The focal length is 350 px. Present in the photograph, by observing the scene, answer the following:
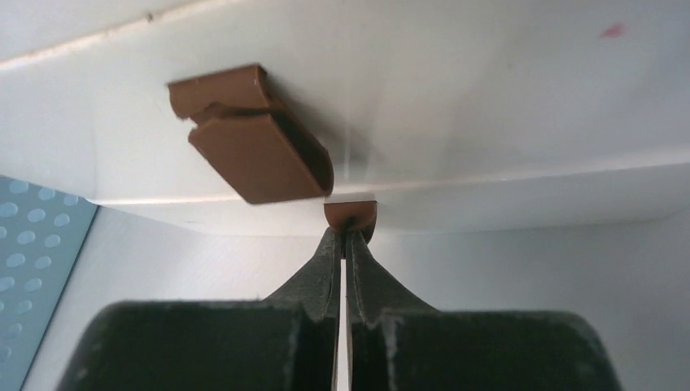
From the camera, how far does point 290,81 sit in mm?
65

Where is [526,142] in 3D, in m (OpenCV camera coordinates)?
(0.042, -0.013, 0.083)

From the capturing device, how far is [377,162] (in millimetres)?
96

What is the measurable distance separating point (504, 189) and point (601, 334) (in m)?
0.08

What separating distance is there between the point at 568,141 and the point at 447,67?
0.04 meters

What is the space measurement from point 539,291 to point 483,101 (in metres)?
0.12

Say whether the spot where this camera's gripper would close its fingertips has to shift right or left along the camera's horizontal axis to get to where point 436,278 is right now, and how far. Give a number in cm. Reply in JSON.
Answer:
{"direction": "right", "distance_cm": 4.4}

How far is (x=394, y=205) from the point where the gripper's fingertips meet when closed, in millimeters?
29

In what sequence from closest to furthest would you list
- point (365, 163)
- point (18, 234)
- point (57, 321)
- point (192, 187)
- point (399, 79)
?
point (399, 79) → point (365, 163) → point (192, 187) → point (18, 234) → point (57, 321)

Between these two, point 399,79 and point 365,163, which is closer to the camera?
point 399,79

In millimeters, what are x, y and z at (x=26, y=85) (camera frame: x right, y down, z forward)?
(-69, -24, 74)

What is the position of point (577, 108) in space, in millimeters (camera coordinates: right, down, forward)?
(46, -17, 70)

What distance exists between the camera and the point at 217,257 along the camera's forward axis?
214 mm

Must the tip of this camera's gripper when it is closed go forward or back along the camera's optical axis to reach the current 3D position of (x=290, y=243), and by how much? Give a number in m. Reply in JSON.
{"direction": "forward", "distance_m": 0.051}

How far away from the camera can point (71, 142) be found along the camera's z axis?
0.313 feet

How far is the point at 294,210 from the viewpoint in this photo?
0.482 feet

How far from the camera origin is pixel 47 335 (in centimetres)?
24.3

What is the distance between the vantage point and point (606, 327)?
0.14m

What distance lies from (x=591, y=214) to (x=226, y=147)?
13.9 centimetres

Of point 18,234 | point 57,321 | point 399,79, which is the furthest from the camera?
point 57,321

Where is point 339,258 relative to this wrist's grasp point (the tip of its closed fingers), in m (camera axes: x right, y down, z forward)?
(-0.001, 0.003, -0.038)

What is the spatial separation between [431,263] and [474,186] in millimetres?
71

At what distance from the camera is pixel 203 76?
6.4cm

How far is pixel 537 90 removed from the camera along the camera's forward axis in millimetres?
65

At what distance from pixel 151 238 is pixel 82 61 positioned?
198 mm

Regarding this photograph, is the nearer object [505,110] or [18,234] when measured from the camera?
[505,110]

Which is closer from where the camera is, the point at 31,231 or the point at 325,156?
the point at 325,156
